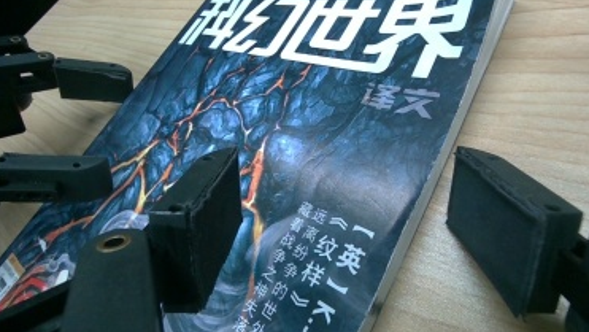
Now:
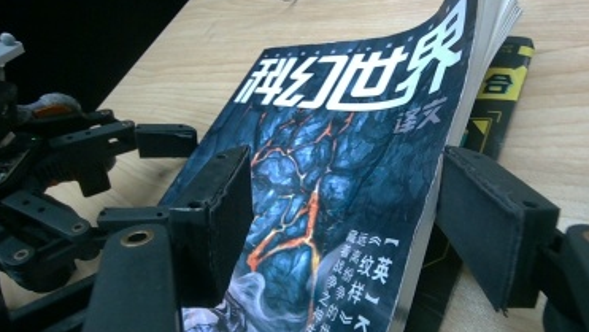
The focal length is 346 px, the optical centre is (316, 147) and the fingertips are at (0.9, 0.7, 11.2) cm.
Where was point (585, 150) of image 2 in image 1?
[550, 120]
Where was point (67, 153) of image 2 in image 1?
out of view
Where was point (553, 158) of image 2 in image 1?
[517, 127]
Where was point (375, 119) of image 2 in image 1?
[336, 79]
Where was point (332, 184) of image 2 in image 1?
[282, 144]
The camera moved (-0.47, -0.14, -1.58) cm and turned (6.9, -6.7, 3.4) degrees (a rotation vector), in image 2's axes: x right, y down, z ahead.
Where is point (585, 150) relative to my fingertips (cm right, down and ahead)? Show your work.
Same point in image 1: (550, 120)
Lens distortion: small
Corrected for the turn = (550, 120) rotated by (-6.9, 6.7, -3.4) degrees = (612, 145)
Disparity in x = 612 - 585 = 27 px
Pixels from centre = 612 - 316 = 296 px
Depth = (focal length * move right - pixels from centre * move ahead) / disparity = (346 * (-0.47) - 296 * (-1.58)) / 27 = (-162.62 - (-467.68)) / 27 = 305.06 / 27 = 11.3 cm
Right of the camera = (x - centre x) * depth / focal length = (585 - 316) * 11.3 / 346 = 8.8 cm
Down from the camera = (y - centre y) * depth / focal length = (150 - 147) * 11.3 / 346 = 0.1 cm
From the fingertips = (right, down, depth) - fingertips = (8.8, 0.1, 11.3) - (0.9, 0.7, 11.2) = (7.9, -0.6, 0.1) cm
Would closing now pinch that exact spot? no
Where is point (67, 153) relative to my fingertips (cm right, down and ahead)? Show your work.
Same point in image 1: out of view, so can't triangulate
Depth ≈ 20.2 cm
Right of the camera ≈ -14.7 cm
Down from the camera ≈ 0.3 cm
From the fingertips = (right, down, depth) - fingertips = (-14.7, 0.3, 20.2) - (0.9, 0.7, 11.2) = (-15.6, -0.4, 9.0) cm
Would closing now pinch that exact spot? no
